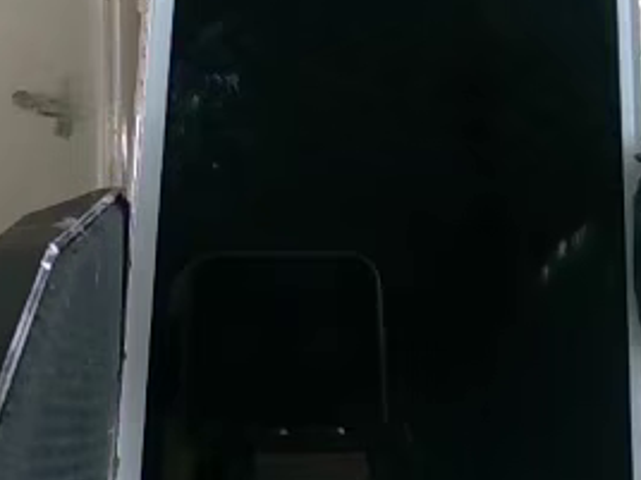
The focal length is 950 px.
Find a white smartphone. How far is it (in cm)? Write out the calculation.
Position in the image: (386, 476)
Opposite edges: (132, 201), (630, 201)
Span in the image = 630 - 132 = 498 px
Actual span ≈ 5.2 cm
Depth = focal length * actual span / span in the image = 950 * 5.2 / 498 = 9.9 cm
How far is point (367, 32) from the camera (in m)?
0.104
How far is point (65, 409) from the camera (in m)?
0.075
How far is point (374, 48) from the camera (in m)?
0.103
